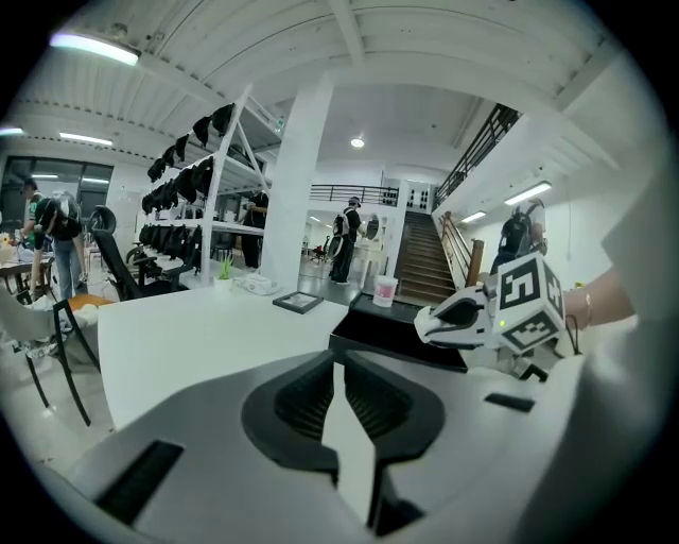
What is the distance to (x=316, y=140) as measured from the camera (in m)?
1.15

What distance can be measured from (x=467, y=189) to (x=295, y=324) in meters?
4.48

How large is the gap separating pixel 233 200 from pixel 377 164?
597.9 centimetres

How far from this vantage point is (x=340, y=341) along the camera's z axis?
0.858 ft

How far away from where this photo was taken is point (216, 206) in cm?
494.9

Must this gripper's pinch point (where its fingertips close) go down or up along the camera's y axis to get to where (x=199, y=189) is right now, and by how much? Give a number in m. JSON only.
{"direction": "up", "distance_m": 0.527}

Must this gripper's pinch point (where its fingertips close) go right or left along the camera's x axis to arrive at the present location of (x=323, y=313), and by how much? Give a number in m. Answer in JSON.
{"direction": "left", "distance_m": 0.056}

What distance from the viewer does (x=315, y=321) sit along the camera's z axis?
423 mm

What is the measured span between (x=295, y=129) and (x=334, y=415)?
5.330ft

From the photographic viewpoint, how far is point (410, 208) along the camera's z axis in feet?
18.99

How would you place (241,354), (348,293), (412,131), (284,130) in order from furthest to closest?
(412,131) > (348,293) > (284,130) > (241,354)

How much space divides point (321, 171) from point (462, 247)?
584.3cm

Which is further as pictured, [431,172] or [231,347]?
[431,172]

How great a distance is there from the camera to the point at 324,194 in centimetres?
622.9

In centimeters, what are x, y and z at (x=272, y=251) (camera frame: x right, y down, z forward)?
(-50.5, -16.1, 115.9)

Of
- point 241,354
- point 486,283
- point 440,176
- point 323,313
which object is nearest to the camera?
point 486,283

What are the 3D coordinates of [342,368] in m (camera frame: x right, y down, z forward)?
(0.006, 0.170, 0.260)

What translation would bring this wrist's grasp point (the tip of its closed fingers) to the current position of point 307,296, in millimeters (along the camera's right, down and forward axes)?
(-123, 36, 465)

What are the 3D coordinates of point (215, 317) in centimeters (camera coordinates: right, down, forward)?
(-30.4, 11.1, 33.3)

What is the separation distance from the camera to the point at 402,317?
36.1 centimetres

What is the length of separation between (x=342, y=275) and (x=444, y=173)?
19.132 ft

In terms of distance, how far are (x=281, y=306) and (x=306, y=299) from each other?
0.337ft

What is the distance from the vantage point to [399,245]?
2.79m

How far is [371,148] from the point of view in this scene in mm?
5164

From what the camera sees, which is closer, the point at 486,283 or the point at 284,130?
the point at 486,283

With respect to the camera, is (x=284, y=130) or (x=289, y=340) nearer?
(x=289, y=340)

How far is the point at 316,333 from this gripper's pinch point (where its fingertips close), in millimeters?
280
